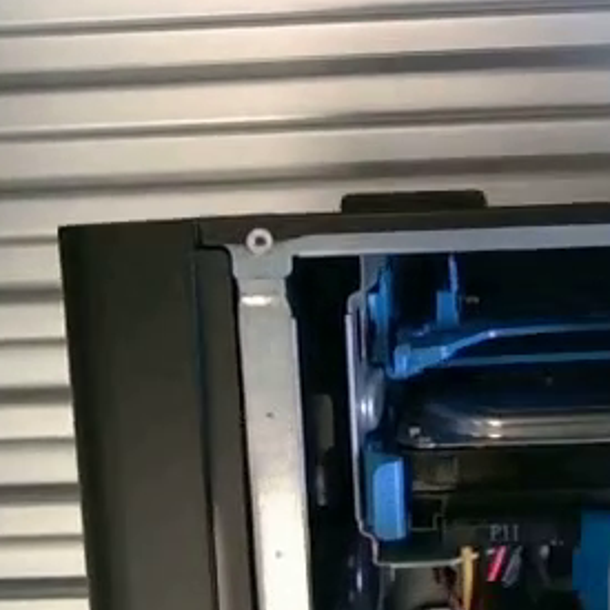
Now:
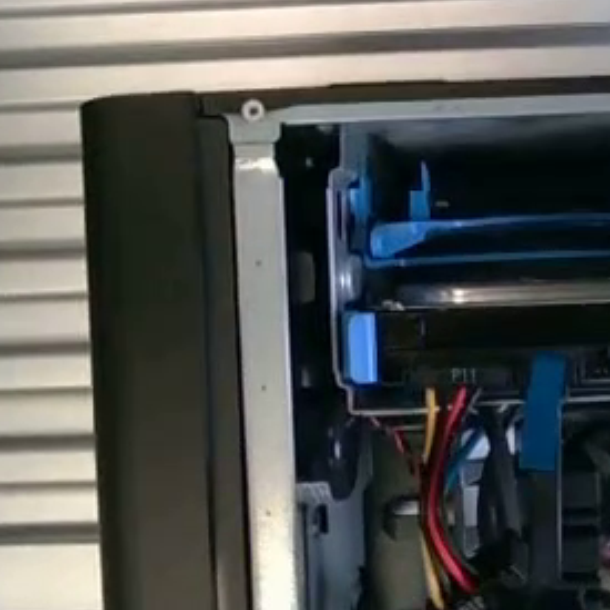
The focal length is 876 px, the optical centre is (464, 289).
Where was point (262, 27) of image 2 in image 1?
[262, 48]
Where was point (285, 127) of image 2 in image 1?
[297, 260]
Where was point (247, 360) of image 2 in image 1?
[259, 523]
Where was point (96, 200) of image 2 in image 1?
[80, 342]
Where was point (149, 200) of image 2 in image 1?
[142, 344]
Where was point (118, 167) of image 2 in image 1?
[104, 305]
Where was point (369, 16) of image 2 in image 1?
[380, 35]
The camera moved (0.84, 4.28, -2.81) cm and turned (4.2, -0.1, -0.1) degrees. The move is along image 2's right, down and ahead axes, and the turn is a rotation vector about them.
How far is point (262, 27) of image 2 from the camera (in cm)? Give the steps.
Match in image 1: (262, 48)
Lens distortion: small
Without the rotation = (262, 48) rotated by (-4.2, 0.1, 0.1) degrees = (267, 116)
Parallax in y = 116 − 27 = 89 px
Pixels from centre = 116 − 289 = -173 px
Depth = (focal length × move down − pixels from centre × move ahead) / parallax = (876 × 4.28 − (-173) × (-2.81)) / 89 = (3749.28 − 486.13) / 89 = 3263.15 / 89 = 36.7 cm
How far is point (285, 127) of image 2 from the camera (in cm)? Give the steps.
Match in image 1: (297, 260)
Lens distortion: small
Without the rotation = (297, 260) rotated by (-4.2, 0.1, 0.1) degrees = (299, 324)
Parallax in y = 324 − 127 = 197 px
Pixels from centre = 324 − 289 = 35 px
Depth = (focal length × move down − pixels from centre × move ahead) / parallax = (876 × 4.28 − 35 × (-2.81)) / 197 = (3749.28 − (-98.35)) / 197 = 3847.63 / 197 = 19.5 cm
